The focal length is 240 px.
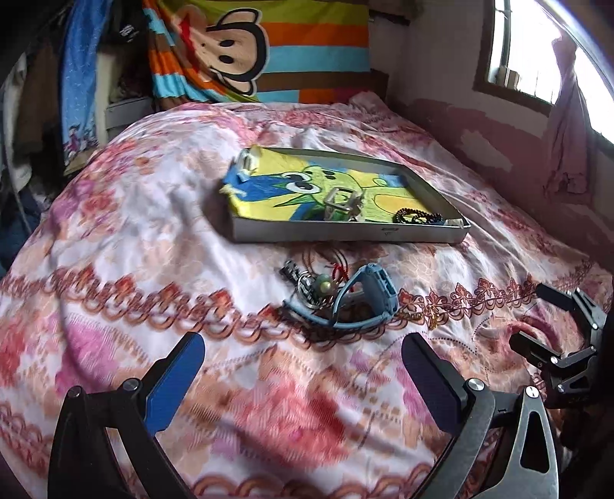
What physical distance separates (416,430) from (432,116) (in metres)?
1.628

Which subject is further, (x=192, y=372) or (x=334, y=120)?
(x=334, y=120)

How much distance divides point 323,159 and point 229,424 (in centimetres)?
46.0

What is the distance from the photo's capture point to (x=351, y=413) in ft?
0.437

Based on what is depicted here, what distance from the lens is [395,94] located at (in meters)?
1.397

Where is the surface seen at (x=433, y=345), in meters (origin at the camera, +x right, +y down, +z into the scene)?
(0.128, 0.077, 0.200)

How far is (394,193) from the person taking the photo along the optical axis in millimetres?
410

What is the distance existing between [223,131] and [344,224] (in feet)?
1.397

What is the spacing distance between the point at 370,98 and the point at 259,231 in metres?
1.554

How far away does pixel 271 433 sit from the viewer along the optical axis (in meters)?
0.107

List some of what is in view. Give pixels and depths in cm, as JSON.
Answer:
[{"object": "rubbery blue watch", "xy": [360, 298], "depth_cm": 24.3}, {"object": "floral bed cover", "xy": [115, 230], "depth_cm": 22.5}, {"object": "shallow metal tray", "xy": [345, 232], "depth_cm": 26.5}]

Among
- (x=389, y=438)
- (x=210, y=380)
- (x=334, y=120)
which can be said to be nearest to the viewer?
(x=389, y=438)

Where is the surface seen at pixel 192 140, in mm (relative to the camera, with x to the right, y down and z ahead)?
(-213, -244, 369)

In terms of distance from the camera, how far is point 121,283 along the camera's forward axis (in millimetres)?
171

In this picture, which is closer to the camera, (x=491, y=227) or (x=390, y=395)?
(x=390, y=395)

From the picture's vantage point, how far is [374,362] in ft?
0.571

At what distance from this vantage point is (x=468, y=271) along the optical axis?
0.928 feet

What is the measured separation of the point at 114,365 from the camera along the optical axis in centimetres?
11.9
